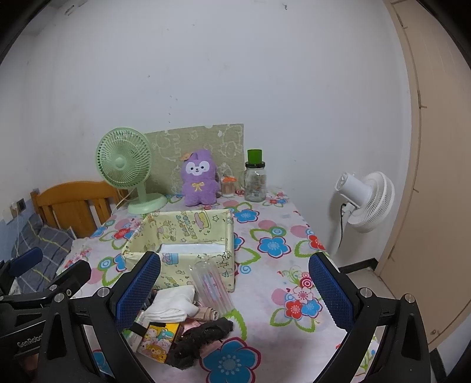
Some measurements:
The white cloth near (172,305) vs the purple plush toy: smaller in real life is the white cloth.
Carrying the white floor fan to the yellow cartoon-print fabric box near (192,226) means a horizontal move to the left in the frame.
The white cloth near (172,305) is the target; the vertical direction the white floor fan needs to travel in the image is down.
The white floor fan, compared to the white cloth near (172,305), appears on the right side in the image.
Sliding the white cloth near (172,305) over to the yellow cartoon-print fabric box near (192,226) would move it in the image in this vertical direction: up.
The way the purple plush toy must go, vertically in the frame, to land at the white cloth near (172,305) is down.
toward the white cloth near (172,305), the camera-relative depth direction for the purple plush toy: closer
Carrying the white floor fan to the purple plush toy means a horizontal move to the left in the frame.
